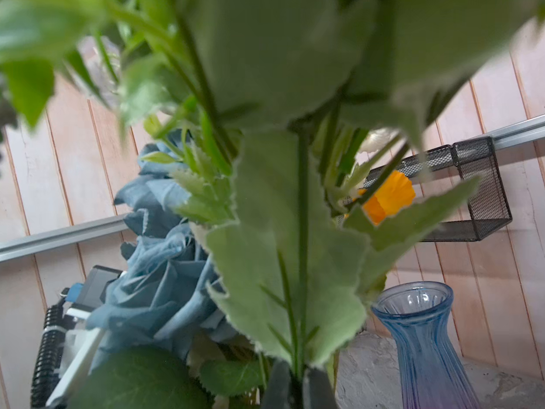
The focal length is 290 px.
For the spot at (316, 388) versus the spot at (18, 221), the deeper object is the spot at (18, 221).
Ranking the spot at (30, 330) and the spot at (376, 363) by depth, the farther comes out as the spot at (376, 363).
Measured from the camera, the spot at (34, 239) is 54.1 centimetres away.
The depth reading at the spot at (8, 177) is 56.5 centimetres.
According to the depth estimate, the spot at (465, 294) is 56.7 centimetres from the camera.
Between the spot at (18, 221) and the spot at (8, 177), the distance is 7.8 centimetres.
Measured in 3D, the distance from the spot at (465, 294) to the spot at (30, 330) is 81.6 centimetres.
